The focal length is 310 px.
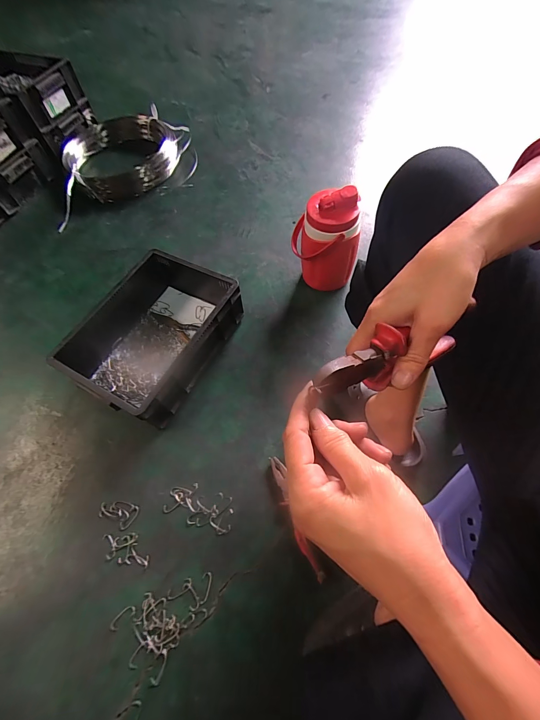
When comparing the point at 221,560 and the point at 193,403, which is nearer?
the point at 221,560

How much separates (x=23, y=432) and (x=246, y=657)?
596mm

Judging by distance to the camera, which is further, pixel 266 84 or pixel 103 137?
pixel 266 84

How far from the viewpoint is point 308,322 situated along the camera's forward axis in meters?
0.733

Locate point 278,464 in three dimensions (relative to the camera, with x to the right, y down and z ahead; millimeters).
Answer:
(15, 194, 568)

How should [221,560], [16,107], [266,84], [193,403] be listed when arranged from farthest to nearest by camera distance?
[266,84]
[16,107]
[193,403]
[221,560]

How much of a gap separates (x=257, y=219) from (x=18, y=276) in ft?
2.259

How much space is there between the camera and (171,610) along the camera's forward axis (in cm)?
48.7

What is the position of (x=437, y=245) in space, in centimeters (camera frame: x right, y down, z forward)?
(11.8, -8.1, 21.7)

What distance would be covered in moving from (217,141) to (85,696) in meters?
1.443

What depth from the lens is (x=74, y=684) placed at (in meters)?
0.457

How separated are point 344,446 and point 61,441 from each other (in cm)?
66.2

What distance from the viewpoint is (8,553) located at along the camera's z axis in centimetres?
54.3

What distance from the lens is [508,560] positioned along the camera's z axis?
0.961 ft

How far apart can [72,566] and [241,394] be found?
41.0 centimetres

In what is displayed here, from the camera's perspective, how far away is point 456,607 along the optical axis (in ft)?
0.446

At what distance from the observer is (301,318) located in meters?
0.740

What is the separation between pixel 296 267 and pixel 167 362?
418 mm

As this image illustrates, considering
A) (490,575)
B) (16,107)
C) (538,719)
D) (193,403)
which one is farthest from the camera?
(16,107)

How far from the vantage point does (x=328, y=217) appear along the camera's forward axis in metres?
0.603

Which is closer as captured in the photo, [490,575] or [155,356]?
[490,575]

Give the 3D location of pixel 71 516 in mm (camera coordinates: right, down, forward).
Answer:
(-361, 286, 561)

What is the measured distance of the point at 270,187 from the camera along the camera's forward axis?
982 mm
